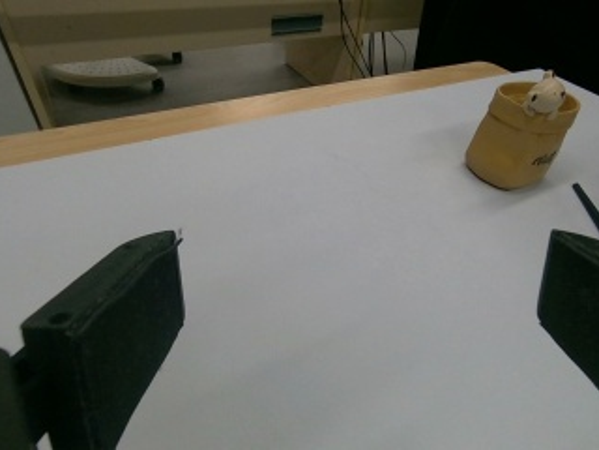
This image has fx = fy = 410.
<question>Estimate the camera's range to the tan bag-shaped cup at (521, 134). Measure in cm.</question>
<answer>34.4 cm</answer>
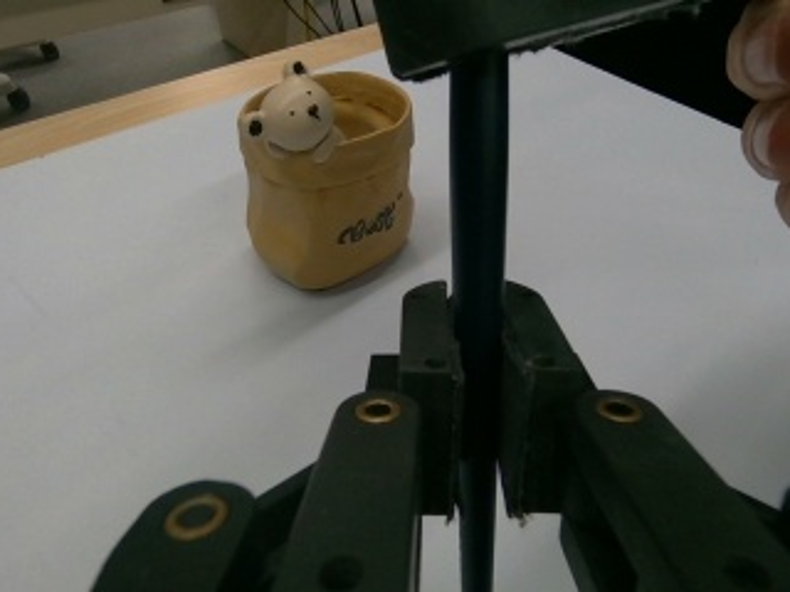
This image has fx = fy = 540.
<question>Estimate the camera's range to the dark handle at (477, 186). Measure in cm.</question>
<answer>7.4 cm</answer>
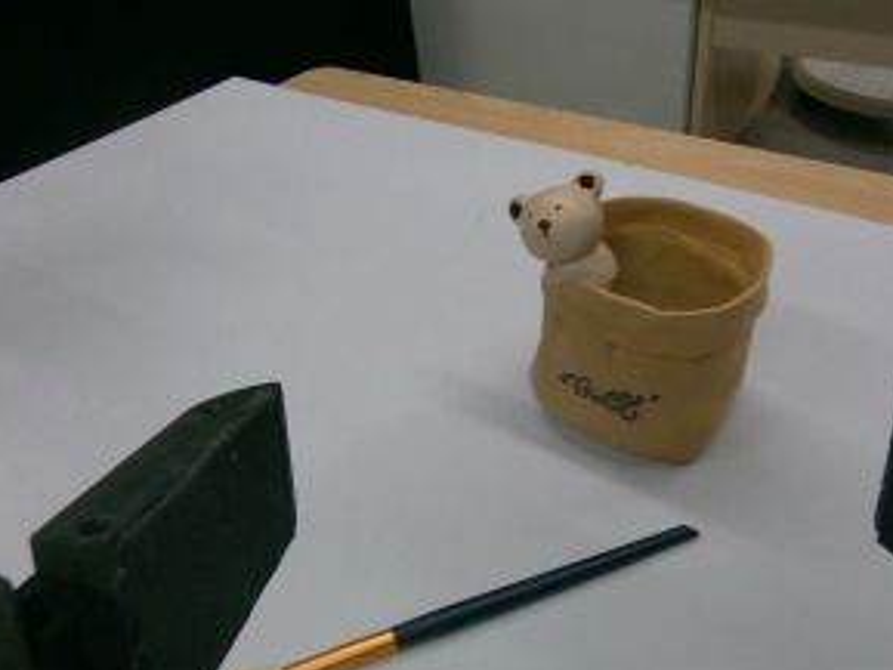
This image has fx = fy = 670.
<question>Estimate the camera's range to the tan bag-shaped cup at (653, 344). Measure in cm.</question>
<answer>21.7 cm</answer>
